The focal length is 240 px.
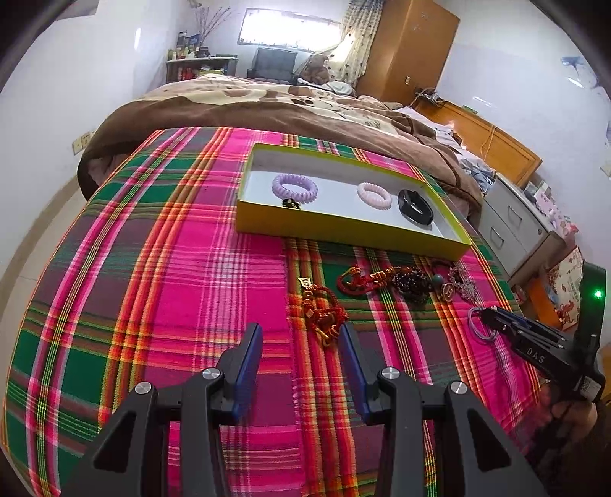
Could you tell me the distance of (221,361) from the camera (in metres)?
0.085

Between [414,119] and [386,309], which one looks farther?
[414,119]

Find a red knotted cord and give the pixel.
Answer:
(323, 310)

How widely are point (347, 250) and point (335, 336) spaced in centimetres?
9.7

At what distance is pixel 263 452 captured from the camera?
0.100 meters

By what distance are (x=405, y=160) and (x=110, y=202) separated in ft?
2.888

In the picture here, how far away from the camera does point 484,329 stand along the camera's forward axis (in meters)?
0.199

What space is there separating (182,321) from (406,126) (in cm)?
151.0

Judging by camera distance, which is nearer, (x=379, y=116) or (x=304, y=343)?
(x=304, y=343)

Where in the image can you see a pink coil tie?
[375,195]

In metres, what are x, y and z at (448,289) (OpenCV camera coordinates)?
(0.150, 0.023, 0.208)

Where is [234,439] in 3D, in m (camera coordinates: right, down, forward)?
(-0.038, 0.096, 0.102)

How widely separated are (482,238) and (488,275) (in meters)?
0.878

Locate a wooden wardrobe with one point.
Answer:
(405, 50)

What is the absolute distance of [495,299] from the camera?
23.8cm

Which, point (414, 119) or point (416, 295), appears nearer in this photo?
point (416, 295)

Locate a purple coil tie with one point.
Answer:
(295, 188)

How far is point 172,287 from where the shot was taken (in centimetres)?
15.5

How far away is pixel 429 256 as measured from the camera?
0.250 metres

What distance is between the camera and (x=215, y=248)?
18.9cm

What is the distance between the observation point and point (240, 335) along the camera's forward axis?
14.7 cm

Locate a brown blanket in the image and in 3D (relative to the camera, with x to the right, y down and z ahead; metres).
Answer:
(267,111), at (-0.125, -0.556, 0.698)

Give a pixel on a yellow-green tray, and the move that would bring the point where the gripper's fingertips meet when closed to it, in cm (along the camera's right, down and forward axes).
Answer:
(344, 229), offset (3.8, -6.9, 8.0)
